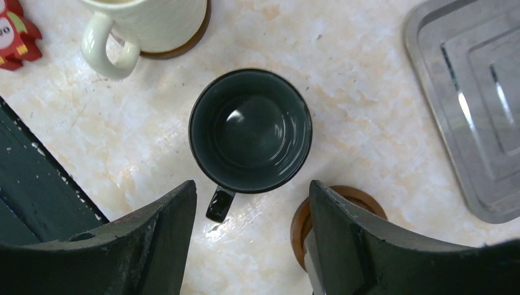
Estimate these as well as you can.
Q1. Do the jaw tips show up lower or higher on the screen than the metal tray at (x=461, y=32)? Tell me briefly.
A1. In the image, the jaw tips appear lower than the metal tray at (x=461, y=32).

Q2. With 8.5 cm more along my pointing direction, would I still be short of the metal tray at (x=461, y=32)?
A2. Yes

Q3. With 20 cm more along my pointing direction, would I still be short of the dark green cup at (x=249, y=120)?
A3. No

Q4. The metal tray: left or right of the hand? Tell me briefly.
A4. The metal tray is positioned to the gripper's right.

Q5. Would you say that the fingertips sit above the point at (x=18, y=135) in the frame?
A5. No.

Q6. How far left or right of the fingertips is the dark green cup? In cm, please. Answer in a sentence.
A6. For the fingers to line up with the dark green cup, the hand should shift 0.6 cm left.

